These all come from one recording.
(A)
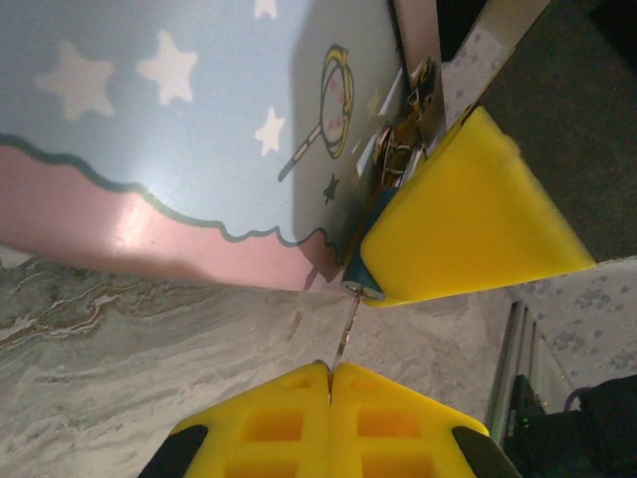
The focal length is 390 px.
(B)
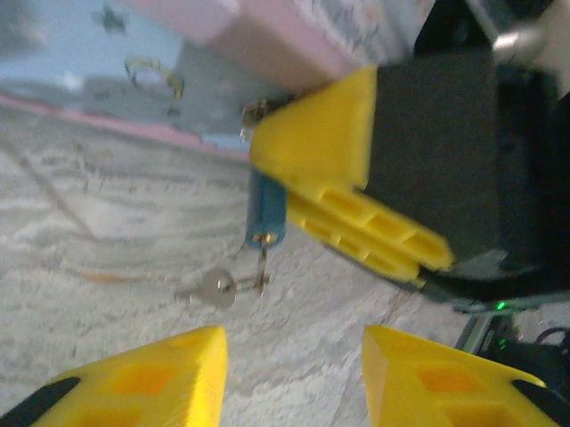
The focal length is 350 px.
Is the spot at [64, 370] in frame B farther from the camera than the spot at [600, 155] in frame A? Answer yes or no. yes
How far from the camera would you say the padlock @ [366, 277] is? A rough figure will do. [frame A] 4 inches
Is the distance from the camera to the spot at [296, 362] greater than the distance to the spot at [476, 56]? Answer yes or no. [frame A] no
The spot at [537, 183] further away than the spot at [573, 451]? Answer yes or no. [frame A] no
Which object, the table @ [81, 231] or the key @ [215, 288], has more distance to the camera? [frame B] the key
